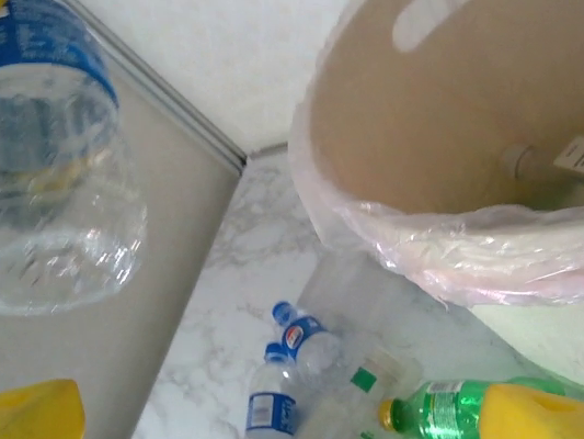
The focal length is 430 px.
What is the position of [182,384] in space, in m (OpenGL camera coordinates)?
(-0.176, -0.264, -0.673)

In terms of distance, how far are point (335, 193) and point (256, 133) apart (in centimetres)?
72.6

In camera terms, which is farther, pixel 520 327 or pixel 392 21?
pixel 392 21

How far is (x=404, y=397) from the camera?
1.409ft

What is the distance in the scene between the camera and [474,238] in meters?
0.147

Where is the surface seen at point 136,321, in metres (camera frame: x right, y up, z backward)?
(-0.288, -0.187, -0.779)

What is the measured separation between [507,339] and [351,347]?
23.9cm

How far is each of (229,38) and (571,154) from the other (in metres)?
0.531

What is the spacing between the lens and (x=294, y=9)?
24.06 inches

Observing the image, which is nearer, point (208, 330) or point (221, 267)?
point (208, 330)

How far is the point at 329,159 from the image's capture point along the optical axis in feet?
0.804

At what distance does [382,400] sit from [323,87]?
309 mm

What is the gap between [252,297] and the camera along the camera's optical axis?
682mm

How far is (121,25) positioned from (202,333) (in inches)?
21.50

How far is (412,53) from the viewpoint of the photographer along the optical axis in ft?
1.057

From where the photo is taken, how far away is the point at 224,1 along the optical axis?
2.085ft

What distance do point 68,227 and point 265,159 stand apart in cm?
77.1

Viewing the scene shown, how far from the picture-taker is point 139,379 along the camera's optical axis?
0.770m

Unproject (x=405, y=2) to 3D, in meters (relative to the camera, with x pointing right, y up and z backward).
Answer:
(0.079, 0.151, -0.308)

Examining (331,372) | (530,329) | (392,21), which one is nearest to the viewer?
(530,329)

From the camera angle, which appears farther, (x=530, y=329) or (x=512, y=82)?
(x=512, y=82)

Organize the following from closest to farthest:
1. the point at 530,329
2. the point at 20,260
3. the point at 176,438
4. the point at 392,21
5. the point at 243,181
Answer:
the point at 20,260 → the point at 530,329 → the point at 392,21 → the point at 176,438 → the point at 243,181

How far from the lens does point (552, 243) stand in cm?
13.6
